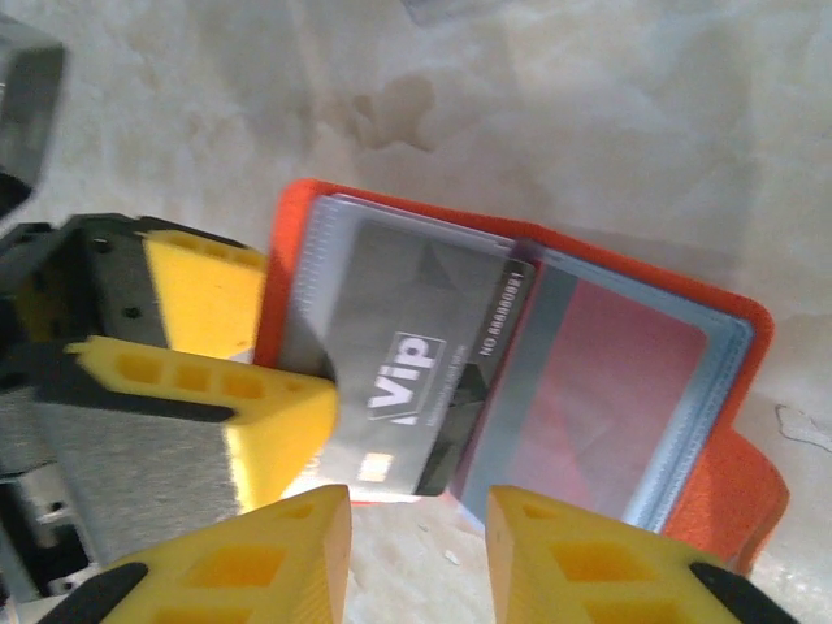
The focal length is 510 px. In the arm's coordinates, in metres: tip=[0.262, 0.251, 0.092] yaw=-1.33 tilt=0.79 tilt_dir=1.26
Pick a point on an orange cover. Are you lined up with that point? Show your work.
Orange cover: at (735, 497)
Spot straight below the gripper: (570, 430)
Offset right in the image: about 0.039 m
Offset up in the image: about -0.012 m
Image right, in the arm's axes = (cos(yaw), sin(yaw)) = (cos(-1.33), sin(-1.33)) = (0.238, -0.971)
Image up, in the arm's axes = (-sin(yaw), cos(yaw)) = (0.971, 0.238)
Move = offset right * image right + offset up * image up = 0.039 * (0.238, -0.971) + (-0.012) * (0.971, 0.238) = (-0.002, -0.041) m
Goal = tip + move = (0.262, 0.251) + (-0.002, -0.041) = (0.260, 0.210) m
Distance to move = sqrt((-0.002)^2 + (-0.041)^2) = 0.041 m
Lined up (within 0.02 m)? 0.041 >= 0.02, so no
